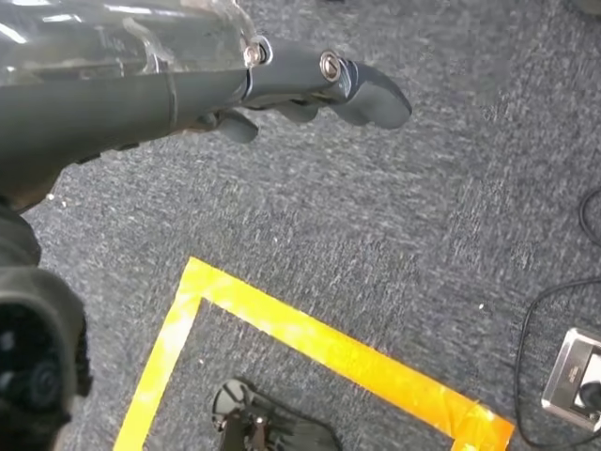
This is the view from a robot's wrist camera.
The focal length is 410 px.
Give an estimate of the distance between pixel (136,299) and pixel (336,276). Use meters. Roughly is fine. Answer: 0.42 meters.
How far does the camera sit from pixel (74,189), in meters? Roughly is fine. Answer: 0.87 meters.
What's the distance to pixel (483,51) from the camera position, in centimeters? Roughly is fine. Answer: 67 centimeters.
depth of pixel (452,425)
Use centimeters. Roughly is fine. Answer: 68 centimeters.
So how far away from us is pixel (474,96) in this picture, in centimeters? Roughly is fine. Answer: 68 centimeters.
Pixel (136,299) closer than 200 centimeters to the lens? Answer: Yes.
